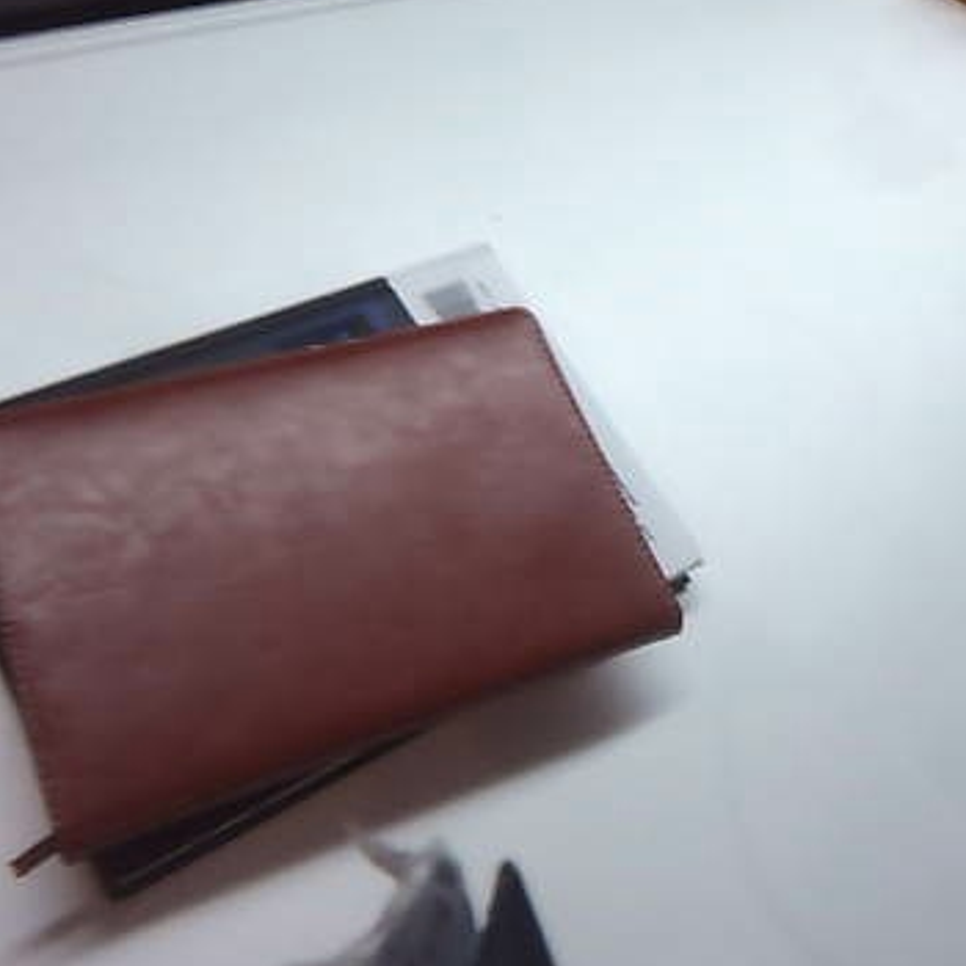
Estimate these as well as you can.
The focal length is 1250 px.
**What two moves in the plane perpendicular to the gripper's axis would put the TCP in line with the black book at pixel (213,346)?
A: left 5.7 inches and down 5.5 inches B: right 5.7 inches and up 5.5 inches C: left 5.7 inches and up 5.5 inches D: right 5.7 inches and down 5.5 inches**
A

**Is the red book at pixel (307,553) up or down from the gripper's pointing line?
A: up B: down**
B

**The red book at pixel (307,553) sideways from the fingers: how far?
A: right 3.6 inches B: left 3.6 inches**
B

